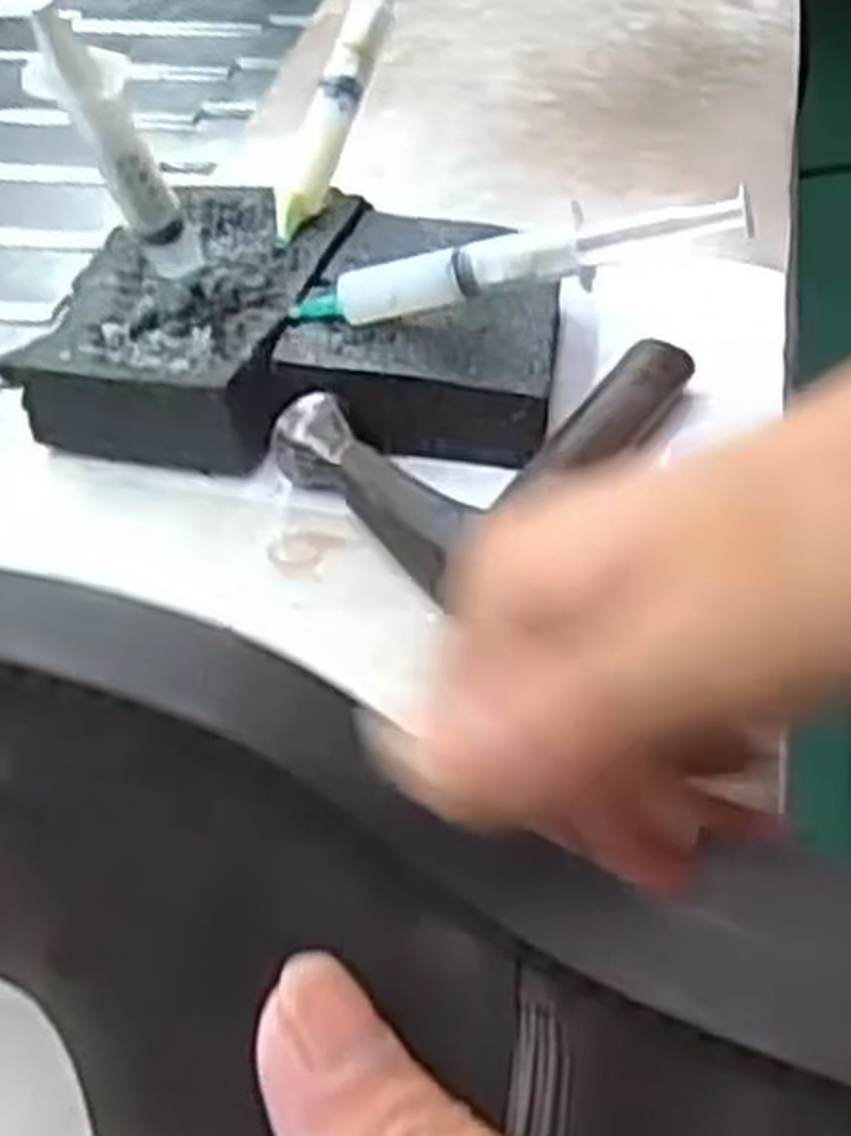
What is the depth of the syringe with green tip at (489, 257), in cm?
41.4
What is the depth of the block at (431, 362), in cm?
45.1
